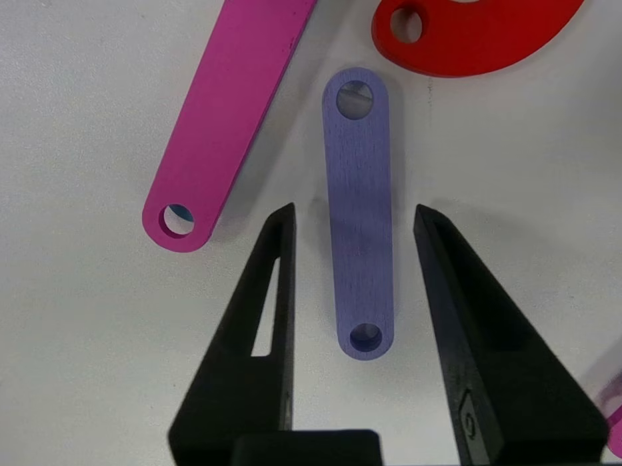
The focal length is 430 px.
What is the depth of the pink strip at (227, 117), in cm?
11.4
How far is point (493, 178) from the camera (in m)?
0.129
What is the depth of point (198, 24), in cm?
11.6
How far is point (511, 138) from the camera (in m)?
0.126
